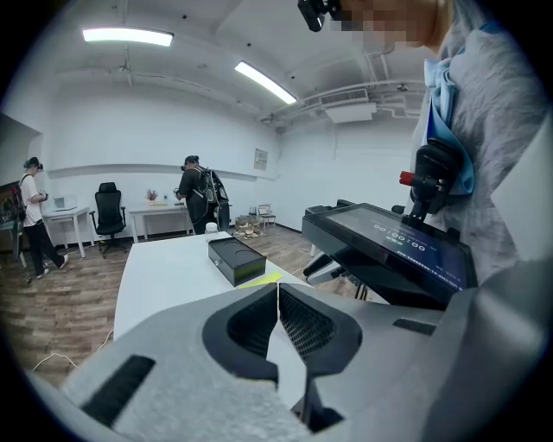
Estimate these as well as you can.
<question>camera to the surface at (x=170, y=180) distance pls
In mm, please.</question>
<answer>Approximately 2179 mm.</answer>
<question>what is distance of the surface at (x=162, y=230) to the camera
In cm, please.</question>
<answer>Looks like 224.5 cm.</answer>
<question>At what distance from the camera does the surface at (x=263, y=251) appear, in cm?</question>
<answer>Around 229.0 cm.</answer>
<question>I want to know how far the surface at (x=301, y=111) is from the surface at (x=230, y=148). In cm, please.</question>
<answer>Looks like 187.9 cm.</answer>
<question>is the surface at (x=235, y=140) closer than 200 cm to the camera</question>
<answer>No</answer>
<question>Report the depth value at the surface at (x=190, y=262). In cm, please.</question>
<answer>Roughly 49.2 cm from the viewpoint.</answer>
